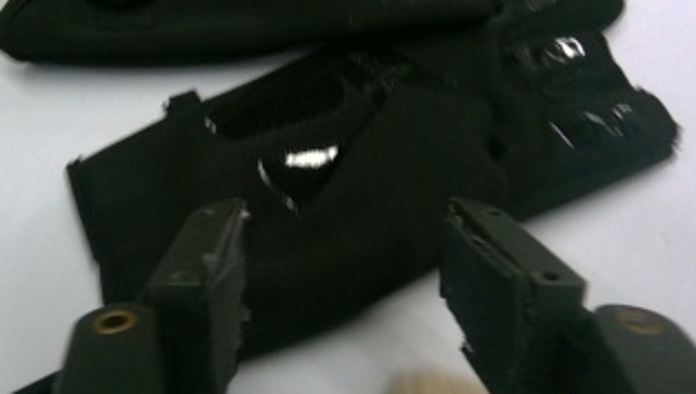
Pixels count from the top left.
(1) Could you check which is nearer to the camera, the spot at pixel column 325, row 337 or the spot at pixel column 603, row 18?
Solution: The spot at pixel column 325, row 337
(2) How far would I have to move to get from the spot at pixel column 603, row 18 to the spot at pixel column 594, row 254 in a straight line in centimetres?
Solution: About 10.2 centimetres
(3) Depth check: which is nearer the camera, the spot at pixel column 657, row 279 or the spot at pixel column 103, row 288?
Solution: The spot at pixel column 103, row 288
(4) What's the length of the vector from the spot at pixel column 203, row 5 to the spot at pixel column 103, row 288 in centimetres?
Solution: About 10.9 centimetres
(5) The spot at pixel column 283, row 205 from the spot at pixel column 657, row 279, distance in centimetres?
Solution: About 11.4 centimetres
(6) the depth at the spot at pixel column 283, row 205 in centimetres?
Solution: About 13.2 centimetres
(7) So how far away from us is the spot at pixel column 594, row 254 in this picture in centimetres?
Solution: About 15.6 centimetres
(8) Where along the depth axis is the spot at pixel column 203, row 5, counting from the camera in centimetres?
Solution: About 17.7 centimetres
